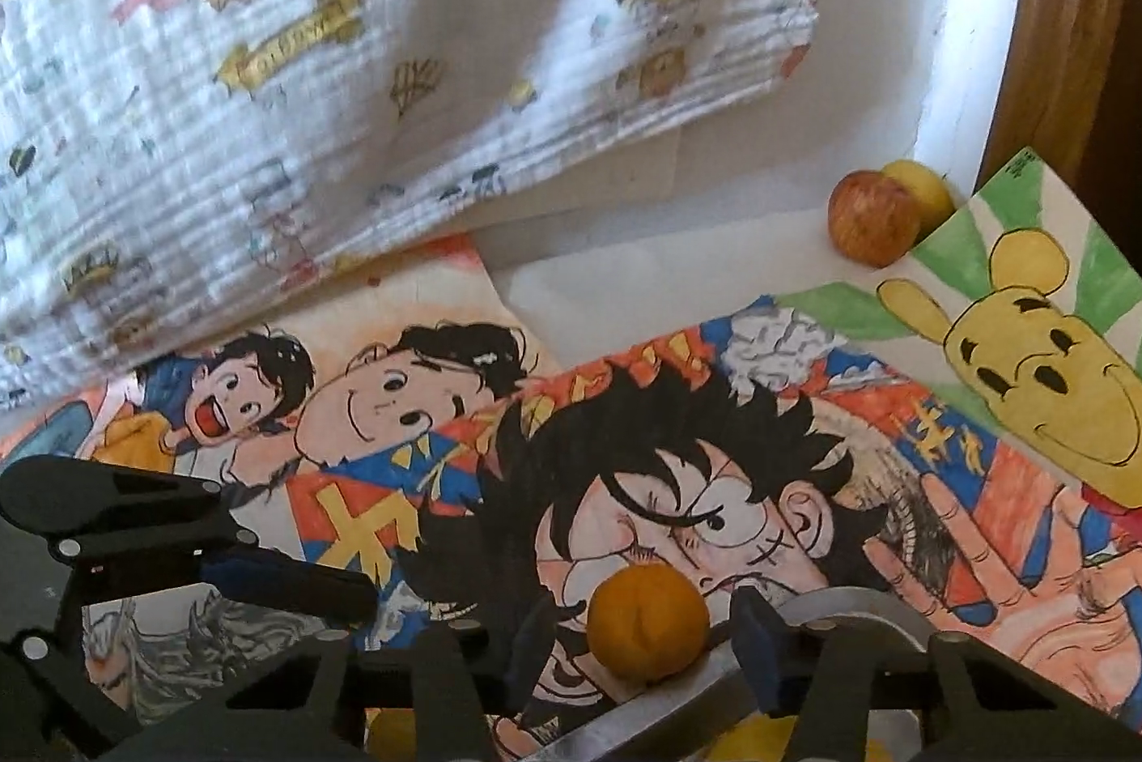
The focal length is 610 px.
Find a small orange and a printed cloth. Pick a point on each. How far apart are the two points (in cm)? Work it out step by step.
Small orange: at (647, 618), depth ≈ 16.9 cm
Printed cloth: at (238, 99), depth ≈ 18.3 cm
Gap across the image ≈ 26.6 cm
Depth gap = 18.3 − 16.9 = 1.4 cm
Straight-line distance = √(gap across the image² + depth gap²) = √(26.6² + 1.4²) = 26.6 cm
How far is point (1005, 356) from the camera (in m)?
0.310
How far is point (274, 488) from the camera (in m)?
0.225
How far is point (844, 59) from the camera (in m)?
0.335
